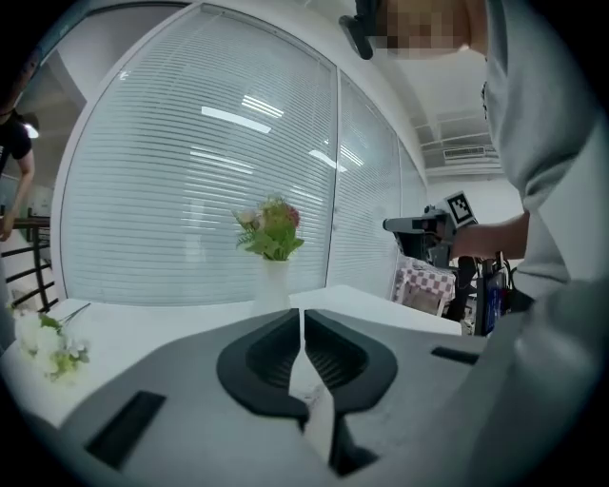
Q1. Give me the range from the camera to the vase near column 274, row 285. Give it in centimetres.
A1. Estimated at 28 cm.

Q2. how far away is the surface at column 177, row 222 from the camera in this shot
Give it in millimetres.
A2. The depth is 353 mm.

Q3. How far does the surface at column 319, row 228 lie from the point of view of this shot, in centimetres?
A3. Its depth is about 71 cm.

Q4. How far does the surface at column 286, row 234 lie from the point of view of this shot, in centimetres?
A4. Roughly 28 cm.

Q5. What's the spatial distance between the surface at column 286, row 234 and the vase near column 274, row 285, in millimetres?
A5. Straight line: 106 mm.

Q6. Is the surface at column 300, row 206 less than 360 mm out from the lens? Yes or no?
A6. No

